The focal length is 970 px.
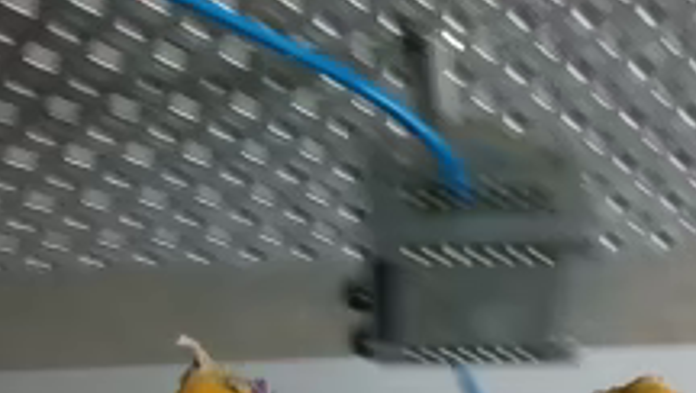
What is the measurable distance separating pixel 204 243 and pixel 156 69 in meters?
0.081

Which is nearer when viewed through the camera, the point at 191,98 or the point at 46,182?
the point at 191,98

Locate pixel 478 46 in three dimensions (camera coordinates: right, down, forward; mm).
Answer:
(42, -48, 311)

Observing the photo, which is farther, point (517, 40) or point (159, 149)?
point (159, 149)

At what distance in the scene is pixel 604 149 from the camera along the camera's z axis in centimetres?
34.0

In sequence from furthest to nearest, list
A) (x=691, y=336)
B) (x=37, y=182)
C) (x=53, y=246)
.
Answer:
(x=691, y=336), (x=53, y=246), (x=37, y=182)

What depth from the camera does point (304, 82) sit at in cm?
32.3

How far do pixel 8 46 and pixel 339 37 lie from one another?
10.3cm

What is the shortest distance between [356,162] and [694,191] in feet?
0.415

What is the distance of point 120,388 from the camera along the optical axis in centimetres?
49.4

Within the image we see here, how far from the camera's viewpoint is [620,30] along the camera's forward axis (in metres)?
0.308

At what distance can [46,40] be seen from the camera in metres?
0.313

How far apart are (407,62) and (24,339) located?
8.34 inches

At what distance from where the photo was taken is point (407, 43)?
12.25 inches

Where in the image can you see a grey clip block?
(472, 256)

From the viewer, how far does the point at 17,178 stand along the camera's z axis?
352 millimetres

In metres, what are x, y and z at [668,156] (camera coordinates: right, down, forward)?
(0.115, -0.015, 0.342)

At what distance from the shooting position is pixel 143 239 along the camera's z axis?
0.373m
